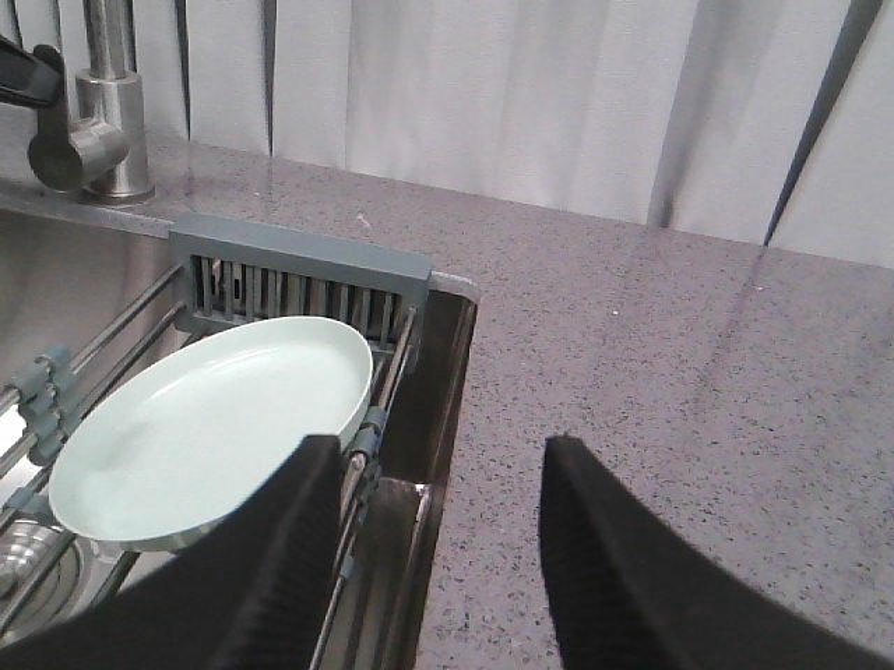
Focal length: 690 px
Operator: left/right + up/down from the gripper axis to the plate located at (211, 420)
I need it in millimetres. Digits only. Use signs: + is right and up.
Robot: (-141, -142)
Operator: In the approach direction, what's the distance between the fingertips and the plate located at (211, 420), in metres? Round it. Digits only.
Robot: 0.27
